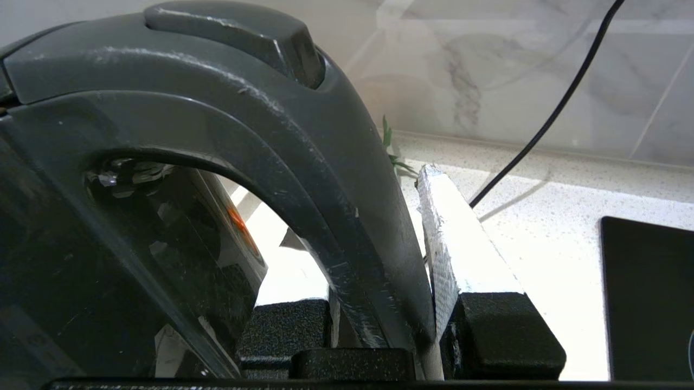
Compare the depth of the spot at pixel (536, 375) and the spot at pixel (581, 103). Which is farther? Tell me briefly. The more distant is the spot at pixel (581, 103).
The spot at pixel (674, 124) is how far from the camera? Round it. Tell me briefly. That's 16 inches.
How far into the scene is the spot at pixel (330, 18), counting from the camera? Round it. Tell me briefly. I'd say 19 inches.
